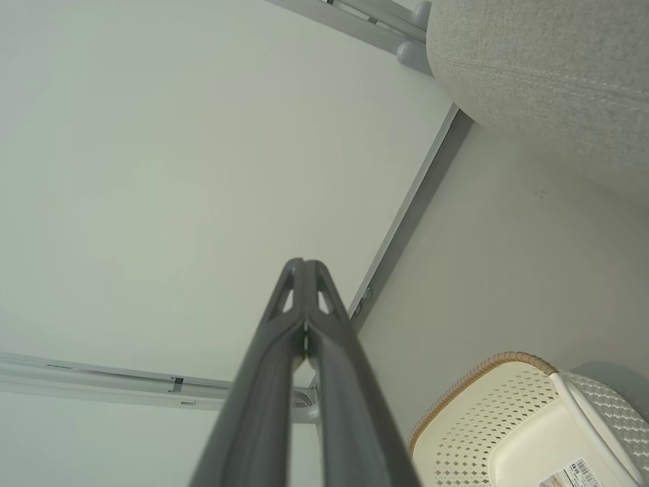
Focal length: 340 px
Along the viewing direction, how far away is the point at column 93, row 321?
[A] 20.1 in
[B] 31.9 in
B
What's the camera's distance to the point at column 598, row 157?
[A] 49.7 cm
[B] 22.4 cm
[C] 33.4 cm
B
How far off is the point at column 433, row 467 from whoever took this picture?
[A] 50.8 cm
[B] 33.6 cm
A
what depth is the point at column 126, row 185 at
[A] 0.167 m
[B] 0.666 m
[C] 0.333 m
B
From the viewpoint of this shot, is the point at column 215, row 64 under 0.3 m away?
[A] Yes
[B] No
B
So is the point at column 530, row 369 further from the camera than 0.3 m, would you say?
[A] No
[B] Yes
B
